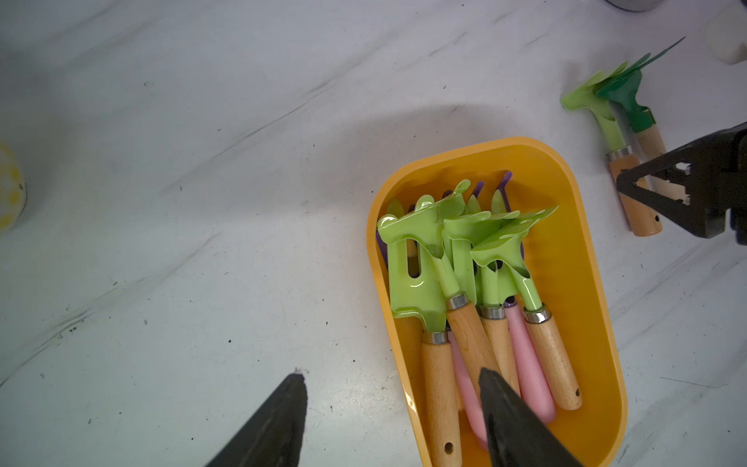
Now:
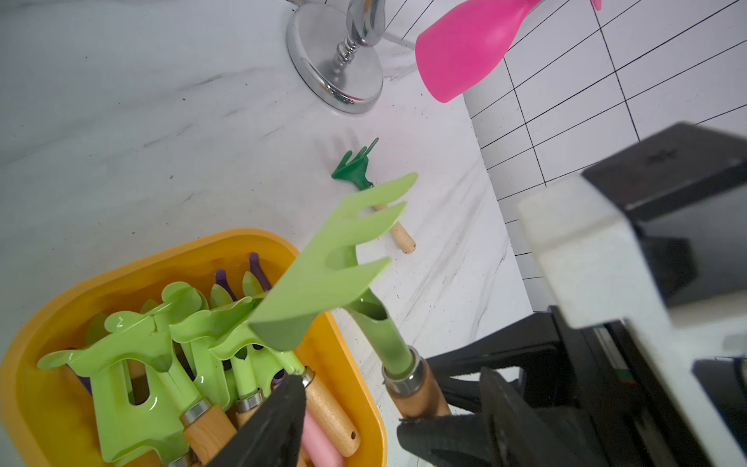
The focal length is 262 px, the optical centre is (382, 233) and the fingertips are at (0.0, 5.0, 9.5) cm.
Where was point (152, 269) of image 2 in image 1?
[437, 167]
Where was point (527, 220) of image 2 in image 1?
out of view
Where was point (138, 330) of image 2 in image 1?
[423, 217]
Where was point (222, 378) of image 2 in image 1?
[472, 281]
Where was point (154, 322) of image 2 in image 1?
[434, 214]
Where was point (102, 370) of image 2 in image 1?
[395, 242]
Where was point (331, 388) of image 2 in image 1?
[562, 336]
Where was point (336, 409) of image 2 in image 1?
[565, 359]
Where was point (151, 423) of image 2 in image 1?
[420, 296]
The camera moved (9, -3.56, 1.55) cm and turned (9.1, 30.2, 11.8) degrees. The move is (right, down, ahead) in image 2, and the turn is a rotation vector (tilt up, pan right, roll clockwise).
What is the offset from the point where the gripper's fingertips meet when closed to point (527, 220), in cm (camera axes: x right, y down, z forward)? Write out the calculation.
In image 1: out of view, so can't triangulate
Depth ≈ 7.6 cm
Right of the camera = (x − centre x) × depth ÷ focal length = (527 − 382) × 7.6 ÷ 262 = 4.2 cm
Down from the camera = (y − centre y) × depth ÷ focal length = (220 − 233) × 7.6 ÷ 262 = -0.4 cm
Offset = (right, down, depth) − fingertips = (4.2, -0.4, 7.6) − (0.0, 5.0, 9.5) = (4.2, -5.4, -1.9) cm
Between the fingers? no
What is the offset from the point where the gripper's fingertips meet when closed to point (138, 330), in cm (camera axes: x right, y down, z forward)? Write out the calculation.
In image 1: (423, 217)
Lens distortion: small
With the camera's turn undone = (423, 217) rotated by (-9.1, -30.2, -11.8) degrees = (281, 266)
Shift in x = 281 − 138 = 143 px
Pixels from centre = 281 − 382 = -101 px
Depth = (focal length × move right − pixels from centre × move ahead) ÷ shift = (262 × 9 − (-101) × 1.55) ÷ 143 = (2358 − (-156.55)) ÷ 143 = 2514.55 ÷ 143 = 17.6 cm
Right of the camera ≈ -16.5 cm
Down from the camera ≈ 6.1 cm
Offset = (right, down, depth) − fingertips = (-16.5, 6.1, 17.6) − (0.0, 5.0, 9.5) = (-16.5, 1.1, 8.1) cm
Between the fingers? no
